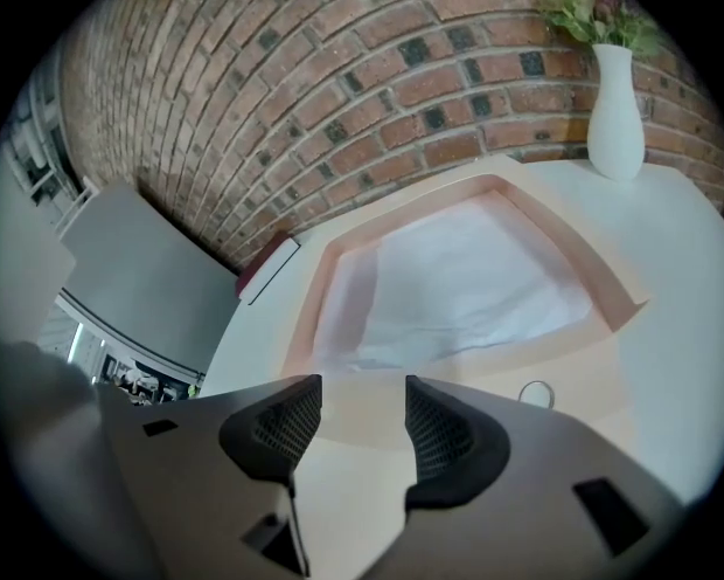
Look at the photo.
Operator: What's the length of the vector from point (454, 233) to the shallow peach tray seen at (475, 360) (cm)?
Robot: Around 16.1 centimetres
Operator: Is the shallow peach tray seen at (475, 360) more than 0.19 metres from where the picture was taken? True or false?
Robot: False
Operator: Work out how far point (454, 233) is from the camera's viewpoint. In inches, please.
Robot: Around 8.4 inches
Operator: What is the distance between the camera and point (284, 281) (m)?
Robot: Around 0.420 metres
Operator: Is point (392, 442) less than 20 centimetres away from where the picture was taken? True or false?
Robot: True
